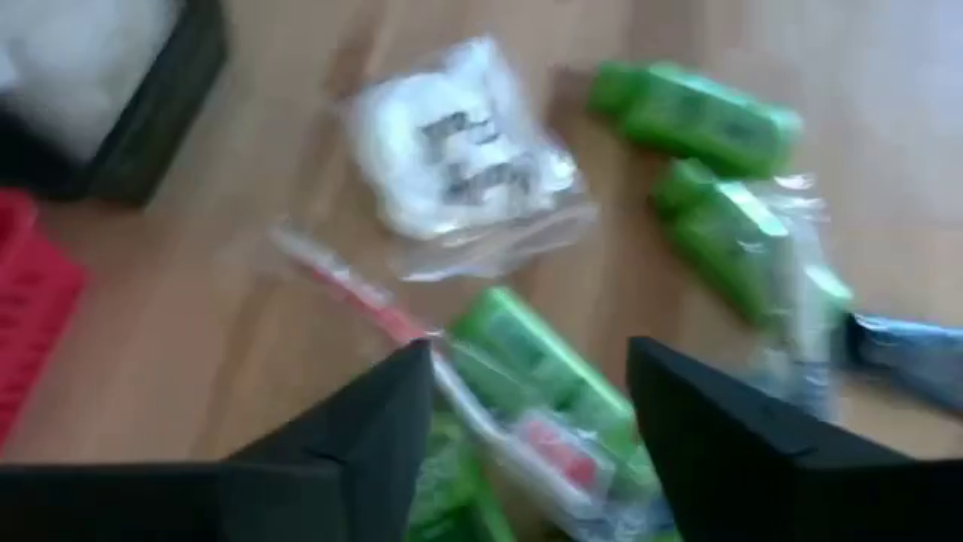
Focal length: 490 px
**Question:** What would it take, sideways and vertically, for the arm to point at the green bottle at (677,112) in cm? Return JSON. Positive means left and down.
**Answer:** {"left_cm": -7, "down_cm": -5}

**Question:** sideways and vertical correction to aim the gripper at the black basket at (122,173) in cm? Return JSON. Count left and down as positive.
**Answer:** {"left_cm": 15, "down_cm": -3}

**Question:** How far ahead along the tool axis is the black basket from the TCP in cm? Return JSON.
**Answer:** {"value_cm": 8}

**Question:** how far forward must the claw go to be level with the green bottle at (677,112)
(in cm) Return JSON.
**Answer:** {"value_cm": 13}

